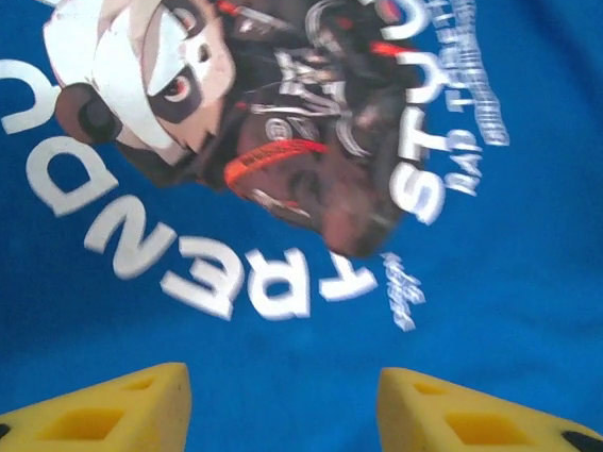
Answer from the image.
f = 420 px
<question>Let me know the depth of the point at (316,78). Use inches.</question>
<answer>8.3</answer>
<question>Compare the depth of the blue t-shirt seen at (542,240) and the point at (88,4); which is closer to the camera?</question>
<answer>point at (88,4)</answer>
<question>Where along the depth axis is the point at (378,189), counting from the camera, in inches?</question>
<answer>8.4</answer>
<question>Not the pixel distance, the real one: how far is the point at (88,4) from the blue t-shirt seen at (542,240), in inches?</question>
<answer>10.4</answer>
<question>I need to know: is the point at (456,320) nearer the camera than the point at (245,431) is?</question>
<answer>no</answer>
<question>If I'm looking through this camera, how far away is the point at (371,311), in inches?</question>
<answer>7.9</answer>
<question>the point at (597,191) further than 4.6 inches from cam</question>
<answer>yes</answer>
<question>Estimate the true distance between the point at (456,320) and the point at (371,311). Use inches.</question>
<answer>2.0</answer>
